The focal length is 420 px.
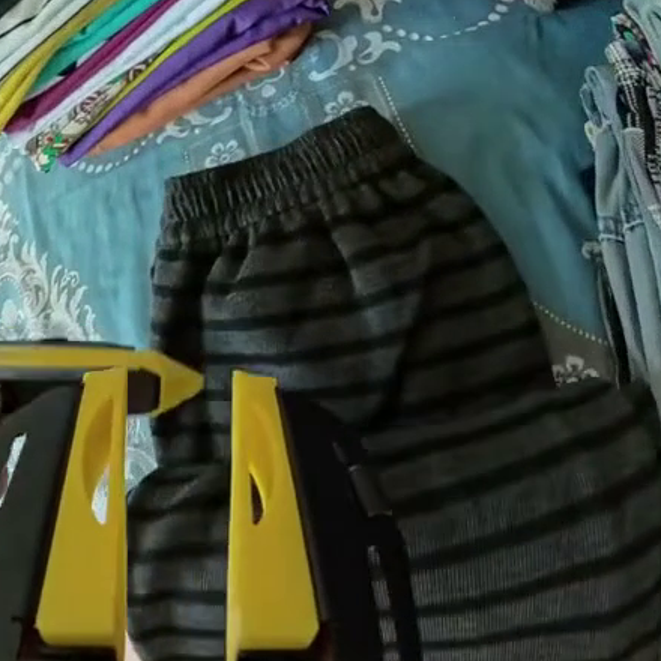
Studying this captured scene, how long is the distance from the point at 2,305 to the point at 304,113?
0.474 meters

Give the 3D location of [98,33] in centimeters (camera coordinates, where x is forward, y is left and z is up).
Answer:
(27.6, 17.0, 26.4)

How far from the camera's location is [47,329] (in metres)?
0.443

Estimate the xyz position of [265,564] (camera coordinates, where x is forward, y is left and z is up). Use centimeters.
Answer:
(6.6, 0.9, -4.0)

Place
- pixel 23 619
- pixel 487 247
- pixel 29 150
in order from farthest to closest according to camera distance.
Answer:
pixel 29 150 > pixel 487 247 > pixel 23 619

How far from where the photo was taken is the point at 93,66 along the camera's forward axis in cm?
31.0

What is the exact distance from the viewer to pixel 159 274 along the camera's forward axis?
1.101 ft

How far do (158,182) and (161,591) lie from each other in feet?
1.296

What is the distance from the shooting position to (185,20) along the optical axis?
0.294 meters

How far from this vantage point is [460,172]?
34.5 centimetres

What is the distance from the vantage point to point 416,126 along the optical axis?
1.168 feet

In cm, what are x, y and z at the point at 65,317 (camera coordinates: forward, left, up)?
(43.7, 31.5, 2.3)

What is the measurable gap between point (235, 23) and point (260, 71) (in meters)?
0.071

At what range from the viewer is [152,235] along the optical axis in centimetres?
41.2

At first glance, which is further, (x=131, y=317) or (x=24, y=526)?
(x=131, y=317)

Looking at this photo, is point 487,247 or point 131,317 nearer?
point 487,247

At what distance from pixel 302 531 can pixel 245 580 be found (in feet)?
0.049

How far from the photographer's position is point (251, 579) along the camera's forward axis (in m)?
0.063

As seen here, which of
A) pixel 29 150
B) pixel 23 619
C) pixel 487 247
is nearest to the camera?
pixel 23 619

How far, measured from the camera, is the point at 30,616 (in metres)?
0.043

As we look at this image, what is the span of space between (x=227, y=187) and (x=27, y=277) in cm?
34.0

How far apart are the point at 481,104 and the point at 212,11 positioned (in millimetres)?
234
